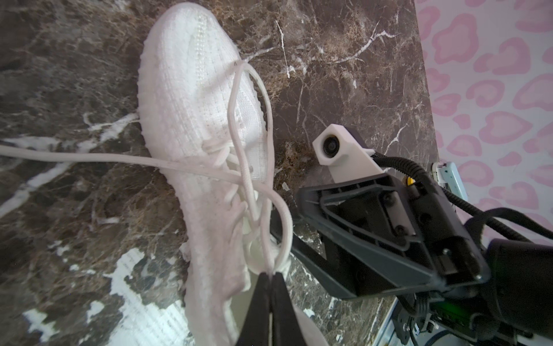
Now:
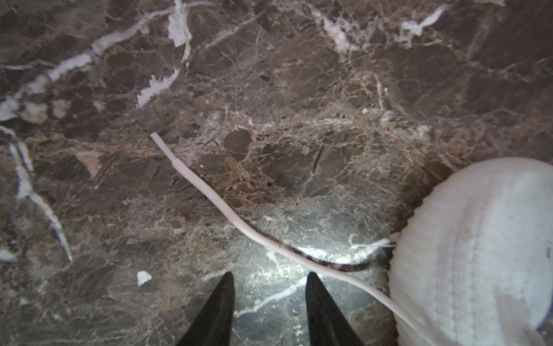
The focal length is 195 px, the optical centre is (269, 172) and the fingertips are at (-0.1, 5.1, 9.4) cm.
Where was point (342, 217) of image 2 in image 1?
[62, 95]
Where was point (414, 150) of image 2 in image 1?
[121, 23]
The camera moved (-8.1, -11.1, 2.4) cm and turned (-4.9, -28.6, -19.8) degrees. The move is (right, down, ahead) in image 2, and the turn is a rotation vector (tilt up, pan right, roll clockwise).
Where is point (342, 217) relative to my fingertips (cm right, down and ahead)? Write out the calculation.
In image 1: (62, 95)
Lens distortion: small
Corrected for the turn = (62, 95) rotated by (4.9, 28.6, 19.8) degrees = (228, 61)
Parallax in y = 61 - 217 = -156 px
Pixels from centre = 61 - 172 = -111 px
Depth = (focal length * move down - pixels from centre * move ahead) / parallax = (195 * (-11.1) - (-111) * 2.4) / (-156) = (-2164.5 - (-266.4)) / (-156) = -1898.1 / (-156) = 12.2 cm
Right of the camera: about 4.6 cm
Down from the camera: about 2.6 cm
From the fingertips = (right, down, depth) - fingertips = (4.6, 2.6, 12.2) - (-0.1, 5.1, 9.4) = (4.7, -2.5, 2.8) cm
Between the fingers? no
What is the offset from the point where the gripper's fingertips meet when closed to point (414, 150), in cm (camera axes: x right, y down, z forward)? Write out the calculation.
In image 1: (121, 23)
Lens distortion: small
Corrected for the turn = (121, 23) rotated by (4.9, 28.6, 19.8) degrees = (285, -2)
Parallax in y = -2 - 150 = -152 px
Pixels from centre = -2 - 172 = -174 px
Depth = (focal length * move down - pixels from centre * move ahead) / parallax = (195 * (-11.1) - (-174) * 2.4) / (-152) = (-2164.5 - (-417.6)) / (-152) = -1746.9 / (-152) = 11.5 cm
Right of the camera: about 8.7 cm
Down from the camera: about -1.2 cm
From the fingertips = (right, down, depth) - fingertips = (8.7, -1.2, 11.5) - (-0.1, 5.1, 9.4) = (8.8, -6.3, 2.1) cm
Between the fingers? no
